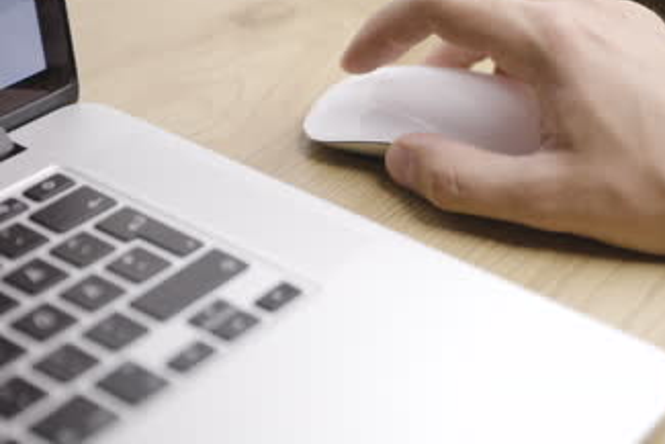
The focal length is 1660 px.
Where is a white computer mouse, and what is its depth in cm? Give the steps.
Position in the image: (426, 111)
Opposite edges: (309, 111), (537, 111)
Apparent span = 537 - 309 = 228 px
True span ≈ 9.4 cm
Distance from the camera = focal length * true span / apparent span = 1660 * 9.4 / 228 = 68.4 cm
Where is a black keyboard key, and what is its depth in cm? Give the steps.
Position in the image: (189, 285)
Opposite edges: (142, 312), (236, 258)
Apparent span = sqrt((236 - 142)^2 + (312 - 258)^2) = 108 px
True span ≈ 3.7 cm
Distance from the camera = focal length * true span / apparent span = 1660 * 3.7 / 108 = 56.9 cm
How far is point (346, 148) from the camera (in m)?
0.692
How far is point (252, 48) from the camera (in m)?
0.771
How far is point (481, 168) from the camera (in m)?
0.652
